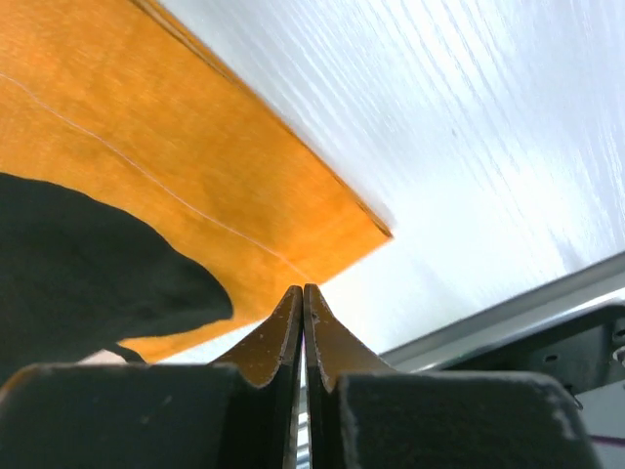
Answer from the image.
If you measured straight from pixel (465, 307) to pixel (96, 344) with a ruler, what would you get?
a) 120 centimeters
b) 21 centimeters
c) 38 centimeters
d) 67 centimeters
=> b
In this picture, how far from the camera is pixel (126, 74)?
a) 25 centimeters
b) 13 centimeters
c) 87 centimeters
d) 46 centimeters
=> b
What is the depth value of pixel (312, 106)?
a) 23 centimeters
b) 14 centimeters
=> b
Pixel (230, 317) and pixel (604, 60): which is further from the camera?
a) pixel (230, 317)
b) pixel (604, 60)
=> a
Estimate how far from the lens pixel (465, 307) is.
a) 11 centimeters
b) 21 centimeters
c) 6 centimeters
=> b
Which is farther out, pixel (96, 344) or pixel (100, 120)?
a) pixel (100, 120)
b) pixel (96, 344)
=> b
